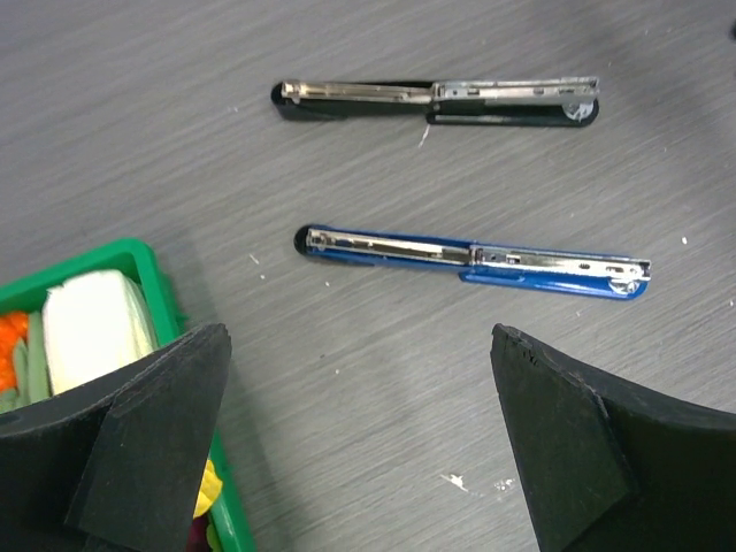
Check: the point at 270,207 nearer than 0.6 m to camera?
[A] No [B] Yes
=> [B]
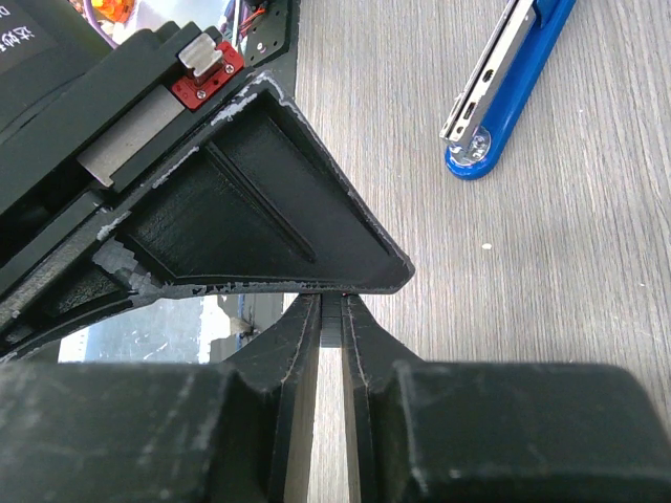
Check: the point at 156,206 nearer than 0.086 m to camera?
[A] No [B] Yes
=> [A]
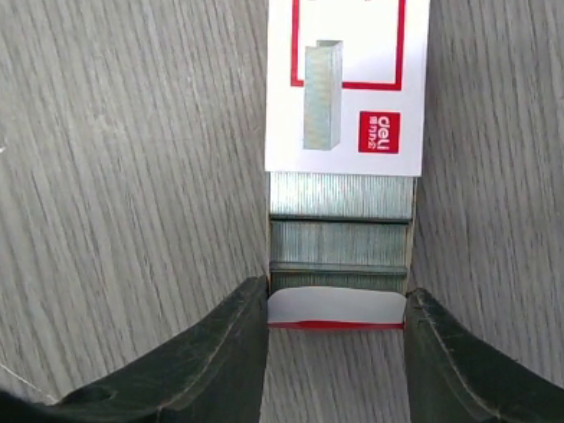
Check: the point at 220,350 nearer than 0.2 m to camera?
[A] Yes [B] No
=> [A]
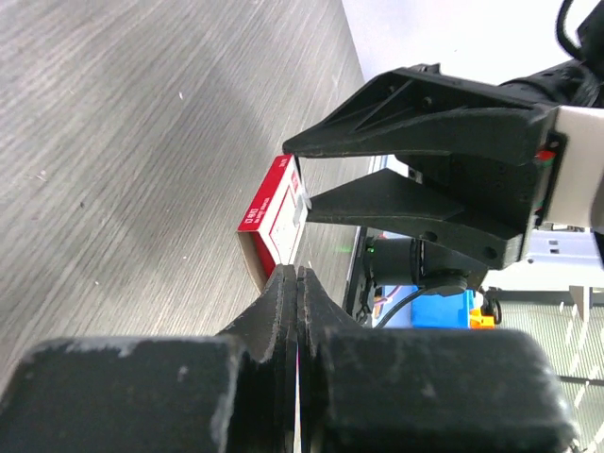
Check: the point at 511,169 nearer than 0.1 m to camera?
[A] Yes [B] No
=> [B]
